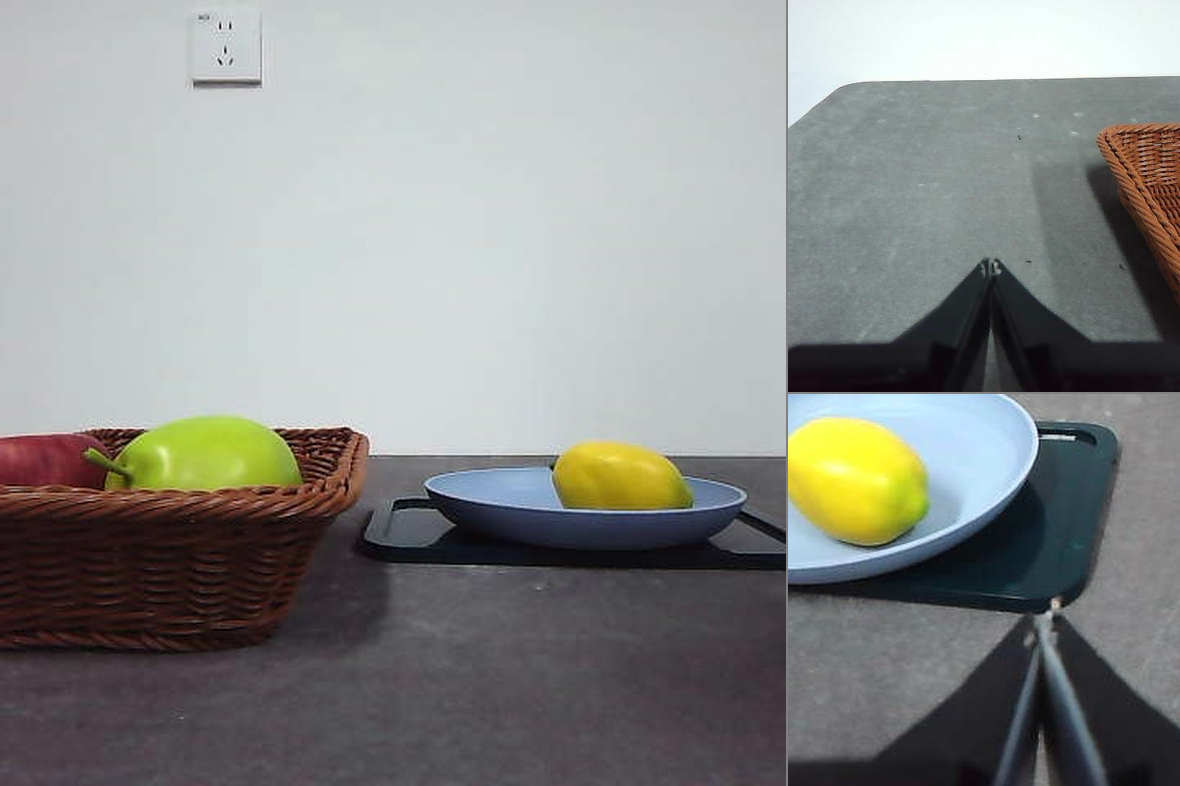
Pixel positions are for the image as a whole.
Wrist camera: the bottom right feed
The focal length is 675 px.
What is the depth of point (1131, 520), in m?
0.353
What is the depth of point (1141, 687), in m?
0.263
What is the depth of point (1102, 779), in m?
0.077
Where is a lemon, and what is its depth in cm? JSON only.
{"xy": [853, 480], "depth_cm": 30.7}
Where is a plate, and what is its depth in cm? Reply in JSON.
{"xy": [978, 435], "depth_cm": 40.2}
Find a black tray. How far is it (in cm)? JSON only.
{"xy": [1045, 532], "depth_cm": 34.0}
